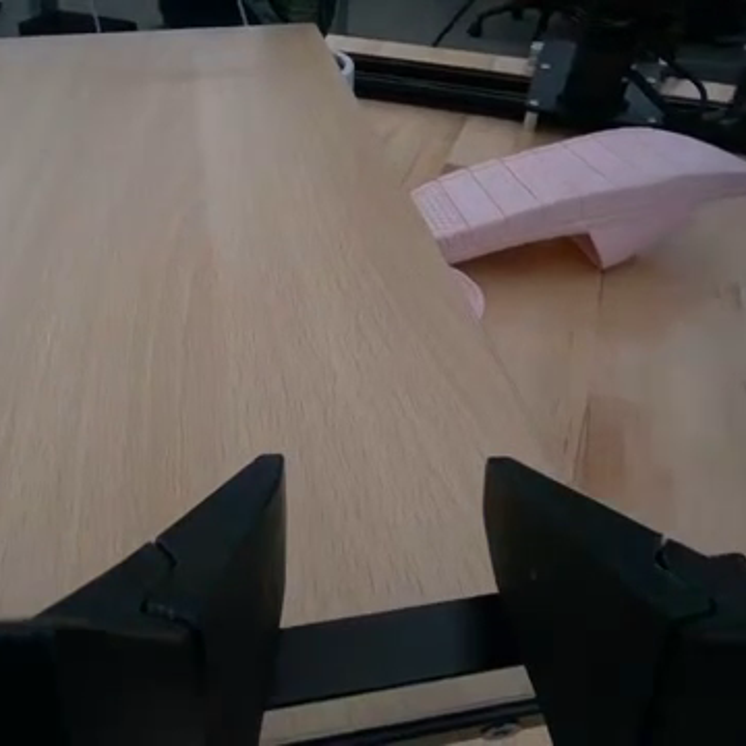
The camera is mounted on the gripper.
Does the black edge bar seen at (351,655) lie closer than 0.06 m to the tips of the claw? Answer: yes
